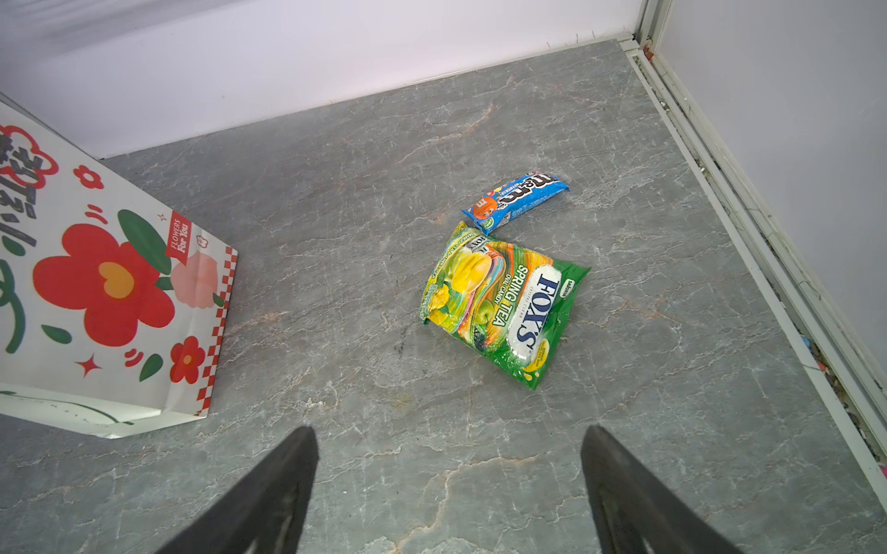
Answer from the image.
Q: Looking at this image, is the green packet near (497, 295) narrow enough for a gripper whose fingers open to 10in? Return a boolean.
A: True
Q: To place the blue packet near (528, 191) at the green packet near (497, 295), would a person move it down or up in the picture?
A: Down.
